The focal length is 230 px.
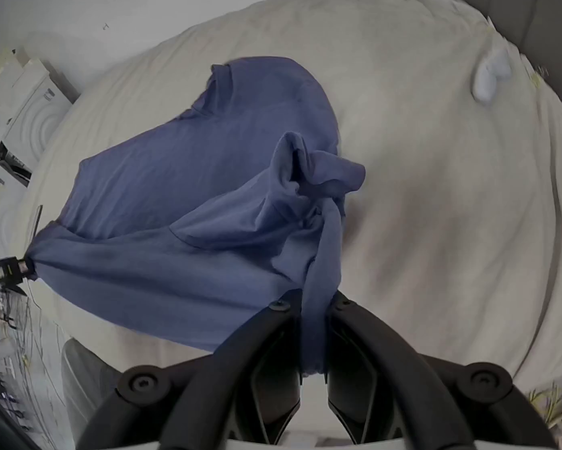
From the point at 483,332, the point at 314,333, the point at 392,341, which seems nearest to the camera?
the point at 392,341

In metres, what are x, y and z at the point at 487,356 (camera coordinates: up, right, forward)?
(-0.134, 0.181, 0.131)

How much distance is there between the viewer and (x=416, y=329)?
0.547 ft

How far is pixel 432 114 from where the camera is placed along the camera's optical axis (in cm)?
21.9

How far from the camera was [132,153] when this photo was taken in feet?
1.183

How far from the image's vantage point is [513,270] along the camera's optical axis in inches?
5.57

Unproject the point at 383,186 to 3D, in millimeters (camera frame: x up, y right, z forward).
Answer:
(38, 105, 215)

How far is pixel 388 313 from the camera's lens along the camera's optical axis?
0.588 feet

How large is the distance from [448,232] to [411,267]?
53 mm

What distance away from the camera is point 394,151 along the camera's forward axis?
22.3 centimetres

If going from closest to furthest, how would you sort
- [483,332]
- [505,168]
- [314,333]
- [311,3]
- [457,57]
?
[314,333], [483,332], [505,168], [457,57], [311,3]

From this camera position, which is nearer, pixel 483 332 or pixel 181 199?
pixel 483 332

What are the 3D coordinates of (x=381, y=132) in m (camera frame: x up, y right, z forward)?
(0.108, 0.117, 0.235)

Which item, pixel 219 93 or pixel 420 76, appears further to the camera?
pixel 219 93

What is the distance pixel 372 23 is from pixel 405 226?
446 millimetres

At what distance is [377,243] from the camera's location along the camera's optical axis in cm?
20.1

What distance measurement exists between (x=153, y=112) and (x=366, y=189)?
1.560ft

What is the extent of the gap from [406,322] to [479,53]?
1.463 feet

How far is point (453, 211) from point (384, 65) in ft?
0.821

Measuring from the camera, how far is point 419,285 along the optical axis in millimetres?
177

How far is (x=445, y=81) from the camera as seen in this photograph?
0.734 feet

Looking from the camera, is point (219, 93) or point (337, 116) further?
point (219, 93)

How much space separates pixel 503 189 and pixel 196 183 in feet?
1.231
